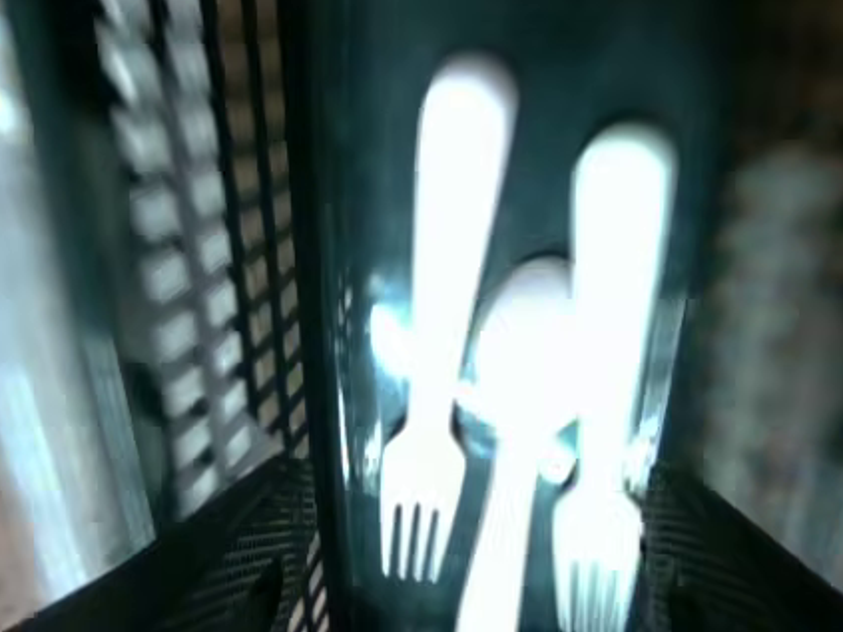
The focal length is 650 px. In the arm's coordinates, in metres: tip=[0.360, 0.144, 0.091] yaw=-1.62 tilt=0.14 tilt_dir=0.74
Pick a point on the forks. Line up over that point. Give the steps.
Forks: pixel (421, 316)
Where the gripper would land: (508, 286)
Gap right in the picture ≈ -0.025 m
Gap up in the picture ≈ -0.009 m
Picture right, in the arm's axes = (cos(yaw), sin(yaw)) = (cos(-1.62), sin(-1.62)) = (-0.049, -0.999)
Picture up, in the arm's axes = (-sin(yaw), cos(yaw)) = (0.999, -0.049)
Move = gap right * picture right + gap up * picture up = -0.025 * (-0.049, -0.999) + (-0.009) * (0.999, -0.049) = (-0.008, 0.025) m
Target = tip + move = (0.360, 0.144) + (-0.008, 0.025) = (0.352, 0.169) m
Length of the move = sqrt((-0.008)^2 + 0.025^2) = 0.026 m
Lined up to begin with (within 0.02 m)? 0.026 >= 0.02, so no
